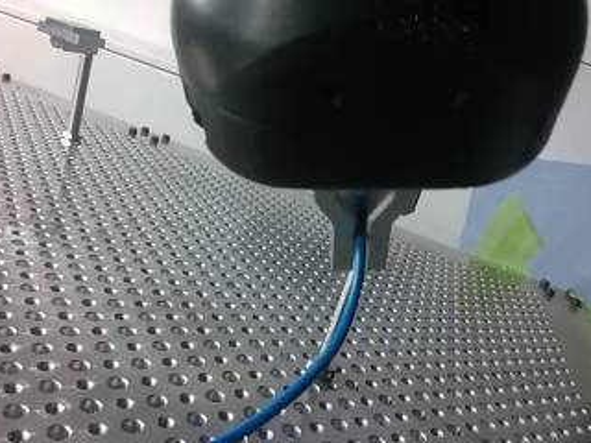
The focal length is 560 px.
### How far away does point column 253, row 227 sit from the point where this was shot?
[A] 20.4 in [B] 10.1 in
[A] 20.4 in

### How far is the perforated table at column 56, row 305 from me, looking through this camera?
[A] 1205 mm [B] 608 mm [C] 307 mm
[C] 307 mm

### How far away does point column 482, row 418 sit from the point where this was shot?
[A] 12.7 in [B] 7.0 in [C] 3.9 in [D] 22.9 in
[A] 12.7 in

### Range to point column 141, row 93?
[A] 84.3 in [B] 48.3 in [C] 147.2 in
[B] 48.3 in

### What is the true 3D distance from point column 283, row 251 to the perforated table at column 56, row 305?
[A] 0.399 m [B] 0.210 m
[B] 0.210 m

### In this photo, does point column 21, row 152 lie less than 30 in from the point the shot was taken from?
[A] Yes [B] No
[A] Yes

